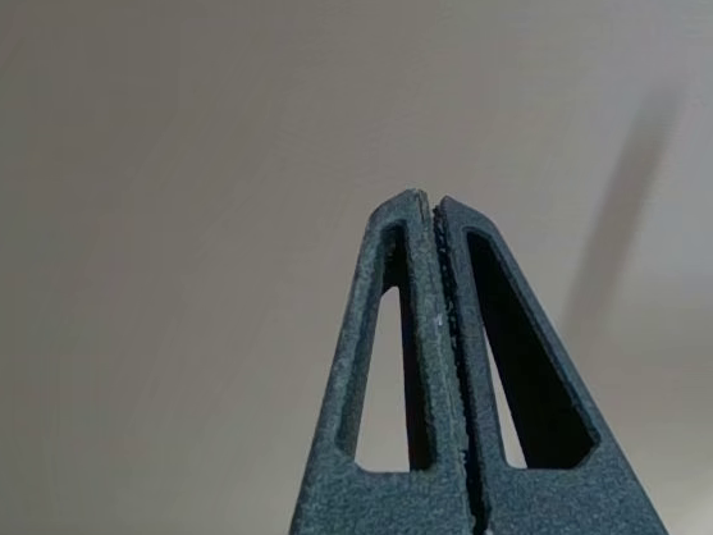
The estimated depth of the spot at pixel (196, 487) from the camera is 0.772 m.
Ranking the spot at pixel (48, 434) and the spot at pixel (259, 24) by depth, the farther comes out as the spot at pixel (48, 434).
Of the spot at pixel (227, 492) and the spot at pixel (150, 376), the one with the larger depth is the spot at pixel (227, 492).
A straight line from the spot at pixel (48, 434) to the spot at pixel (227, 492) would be 0.170 m long.
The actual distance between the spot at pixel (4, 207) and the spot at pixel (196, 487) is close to 0.334 m.
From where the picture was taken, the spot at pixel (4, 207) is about 0.560 m away.
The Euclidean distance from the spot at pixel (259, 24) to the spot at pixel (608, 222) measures 0.276 m.
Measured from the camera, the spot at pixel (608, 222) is 0.581 m away.
